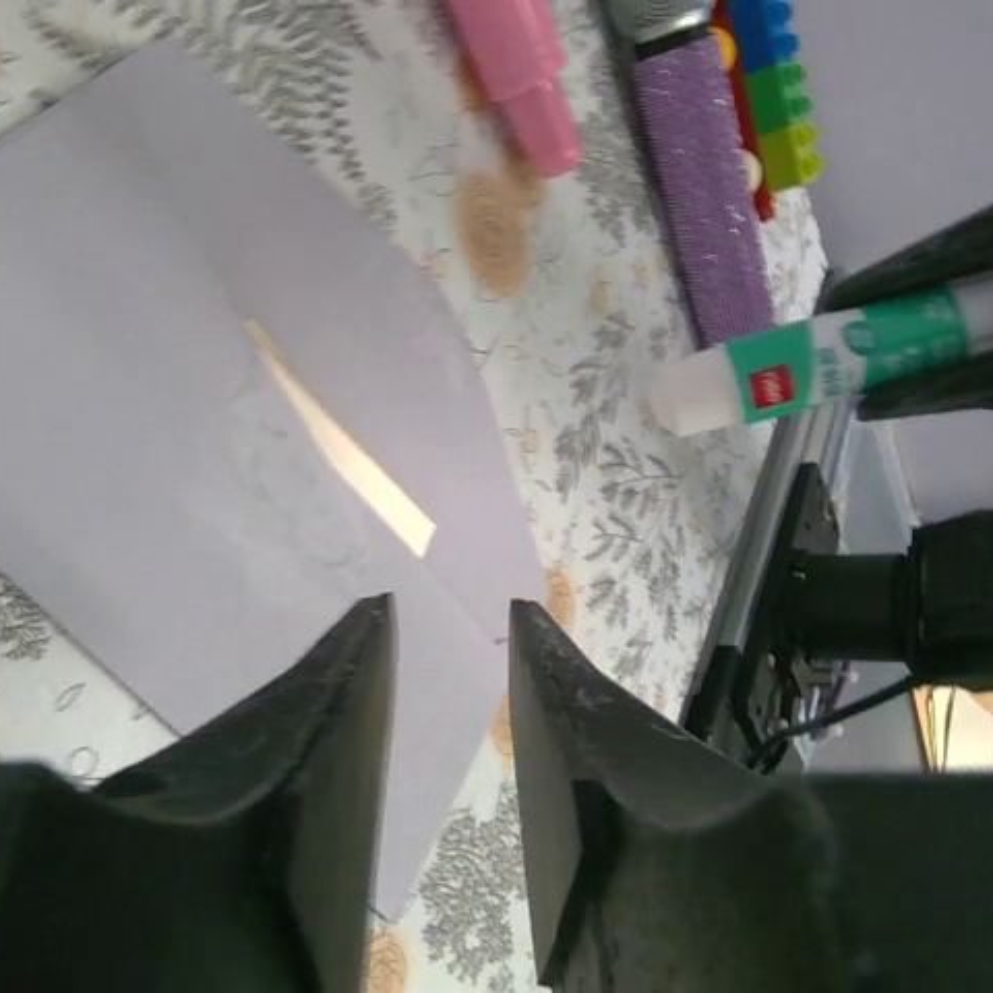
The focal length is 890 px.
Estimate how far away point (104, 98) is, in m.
0.209
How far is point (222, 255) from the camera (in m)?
0.232
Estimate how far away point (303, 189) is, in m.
0.257
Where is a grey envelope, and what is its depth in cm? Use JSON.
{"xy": [11, 332], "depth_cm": 18.8}
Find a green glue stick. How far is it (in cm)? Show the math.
Pixel: (785, 371)
Endpoints: (825, 313), (850, 394)
Size in the image = sqrt((850 - 825)**2 + (394 - 313)**2) = 85 px
Actual size ~ 1.8 cm
Distance from the camera = focal length * actual size / size in the image = 890 * 1.8 / 85 = 18.8 cm
